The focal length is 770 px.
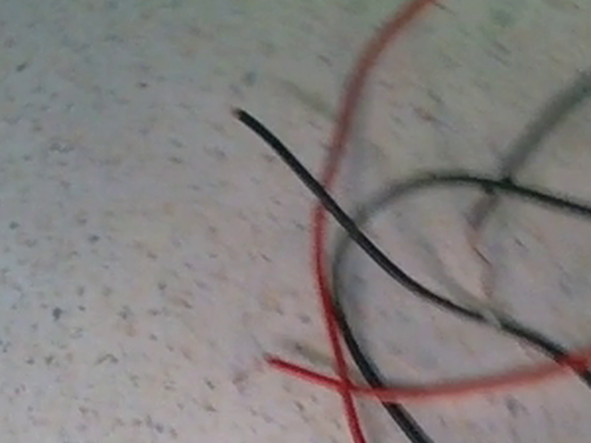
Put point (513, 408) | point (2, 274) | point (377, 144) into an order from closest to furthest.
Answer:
point (513, 408) < point (377, 144) < point (2, 274)

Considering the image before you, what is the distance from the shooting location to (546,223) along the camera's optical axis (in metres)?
0.221

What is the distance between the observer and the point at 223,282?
251 mm

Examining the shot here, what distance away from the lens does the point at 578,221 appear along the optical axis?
0.717 ft

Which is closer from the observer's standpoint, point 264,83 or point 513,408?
point 513,408

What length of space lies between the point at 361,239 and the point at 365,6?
7.9cm

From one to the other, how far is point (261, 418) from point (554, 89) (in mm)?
134

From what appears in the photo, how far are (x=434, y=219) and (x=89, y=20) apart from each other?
0.151 meters

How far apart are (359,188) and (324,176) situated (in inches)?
0.50

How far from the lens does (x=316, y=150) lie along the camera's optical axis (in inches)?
9.84

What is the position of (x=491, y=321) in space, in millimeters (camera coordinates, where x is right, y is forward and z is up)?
(56, 217, -29)

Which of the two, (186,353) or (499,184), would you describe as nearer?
(499,184)

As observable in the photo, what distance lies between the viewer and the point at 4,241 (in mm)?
283

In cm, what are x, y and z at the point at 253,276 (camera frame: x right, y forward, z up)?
(-1.3, 24.8, -1.8)

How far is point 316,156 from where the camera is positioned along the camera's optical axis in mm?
249

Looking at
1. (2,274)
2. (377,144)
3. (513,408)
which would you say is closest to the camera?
(513,408)

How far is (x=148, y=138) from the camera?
0.892ft

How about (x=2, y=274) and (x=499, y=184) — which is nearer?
(x=499, y=184)

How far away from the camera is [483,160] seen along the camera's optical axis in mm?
231

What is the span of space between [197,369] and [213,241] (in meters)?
0.042

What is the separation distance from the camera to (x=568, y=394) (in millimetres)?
209

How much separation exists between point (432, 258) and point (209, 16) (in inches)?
4.63

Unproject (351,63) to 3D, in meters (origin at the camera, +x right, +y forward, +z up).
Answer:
(0.018, 0.252, 0.051)
